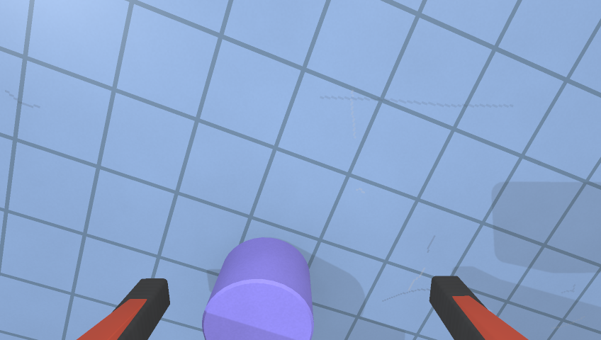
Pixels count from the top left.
Camera distance of the cylinder @ x=261, y=295?

Roughly 0.094m.

Give an estimate of the distance between the spot at pixel x=553, y=159 and the cylinder @ x=261, y=295.

About 0.120m, straight-line.

What is the true 3D distance from the spot at pixel x=307, y=127 to the spot at pixel x=164, y=182?

Roughly 0.059m in a straight line.

How far into the scene is the spot at pixel x=316, y=262, counting from the camera?

Approximately 0.123m.

What distance is there between the spot at pixel x=259, y=60 and the spot at pixel x=316, y=262?

Close to 0.082m.

Give me the range from the camera to the spot at pixel x=307, y=127.

The camera is 0.108m from the spot at pixel x=307, y=127.

Kindly provide the distance between the spot at pixel x=489, y=165 and the spot at pixel x=348, y=303.

I get 0.081m.

